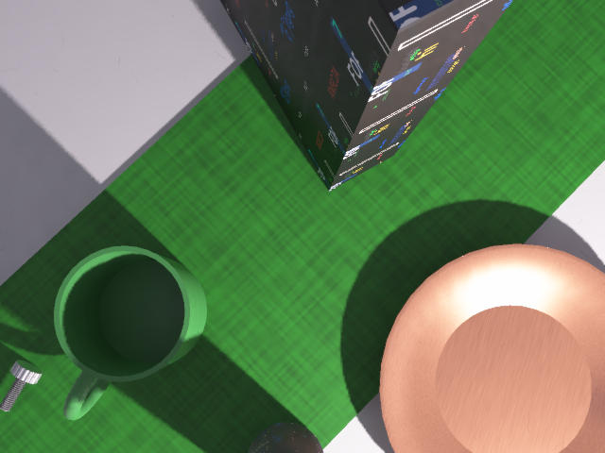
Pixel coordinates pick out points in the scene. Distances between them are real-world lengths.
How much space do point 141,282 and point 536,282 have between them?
10.87 inches

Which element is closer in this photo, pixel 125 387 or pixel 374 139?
pixel 374 139

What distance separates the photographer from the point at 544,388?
462 mm

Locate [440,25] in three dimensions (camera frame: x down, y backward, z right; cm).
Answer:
(-6.6, -21.5, 4.5)

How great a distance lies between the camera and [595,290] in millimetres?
456

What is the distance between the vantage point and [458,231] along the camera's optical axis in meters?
0.48

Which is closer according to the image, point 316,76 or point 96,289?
point 316,76

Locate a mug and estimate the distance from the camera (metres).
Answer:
(125, 319), 0.458 metres

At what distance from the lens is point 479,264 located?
0.46 meters

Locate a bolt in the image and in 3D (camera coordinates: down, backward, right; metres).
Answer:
[23, 377], at (0.100, -0.437, -0.184)

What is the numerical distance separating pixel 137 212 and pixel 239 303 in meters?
0.10

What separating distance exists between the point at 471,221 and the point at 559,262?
6.6 centimetres

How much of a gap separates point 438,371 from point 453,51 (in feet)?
0.87

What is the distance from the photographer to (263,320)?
46.5 centimetres

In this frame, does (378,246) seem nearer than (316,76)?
No

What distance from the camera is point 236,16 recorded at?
1.499 feet

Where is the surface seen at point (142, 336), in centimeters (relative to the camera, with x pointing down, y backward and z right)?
(7.6, -45.7, -11.1)

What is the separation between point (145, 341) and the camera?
45.6 centimetres

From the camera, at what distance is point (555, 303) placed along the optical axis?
0.47 meters
